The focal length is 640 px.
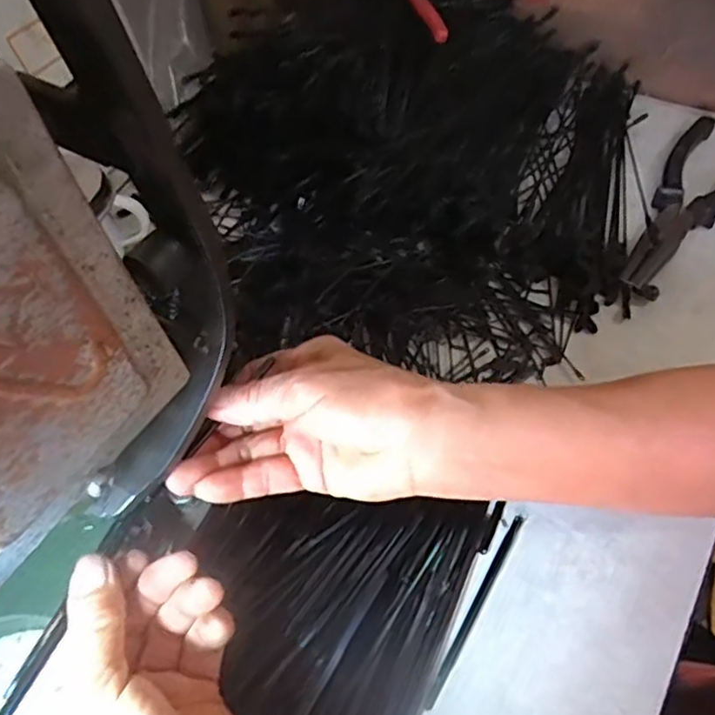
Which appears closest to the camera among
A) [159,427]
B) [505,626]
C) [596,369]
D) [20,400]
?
[20,400]

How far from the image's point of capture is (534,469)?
0.272m

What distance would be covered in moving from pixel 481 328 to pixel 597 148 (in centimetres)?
19.2

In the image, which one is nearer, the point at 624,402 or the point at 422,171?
the point at 624,402

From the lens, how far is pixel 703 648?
487 millimetres

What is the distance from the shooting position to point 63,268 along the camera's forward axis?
0.518 ft

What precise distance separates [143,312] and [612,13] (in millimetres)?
461

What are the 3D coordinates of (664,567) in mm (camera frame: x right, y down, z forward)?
(149, 102, 309)

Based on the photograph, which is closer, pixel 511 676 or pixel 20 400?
pixel 20 400

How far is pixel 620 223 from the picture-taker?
0.431 m

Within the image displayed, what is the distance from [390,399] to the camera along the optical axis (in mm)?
266

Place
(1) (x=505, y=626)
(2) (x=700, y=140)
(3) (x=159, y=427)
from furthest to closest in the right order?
1. (2) (x=700, y=140)
2. (1) (x=505, y=626)
3. (3) (x=159, y=427)

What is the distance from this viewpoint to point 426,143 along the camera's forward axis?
42.3 centimetres

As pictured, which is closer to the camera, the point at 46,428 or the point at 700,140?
the point at 46,428

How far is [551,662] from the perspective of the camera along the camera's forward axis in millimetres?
292

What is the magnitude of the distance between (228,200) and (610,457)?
0.345 metres

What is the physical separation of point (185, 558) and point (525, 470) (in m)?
0.145

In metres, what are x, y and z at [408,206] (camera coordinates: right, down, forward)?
(0.033, -0.097, 0.408)

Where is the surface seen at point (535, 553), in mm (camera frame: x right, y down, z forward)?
(89, 98, 321)

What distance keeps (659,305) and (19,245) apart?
0.361 meters

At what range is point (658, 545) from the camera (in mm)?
315

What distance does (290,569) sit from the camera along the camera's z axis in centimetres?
32.3
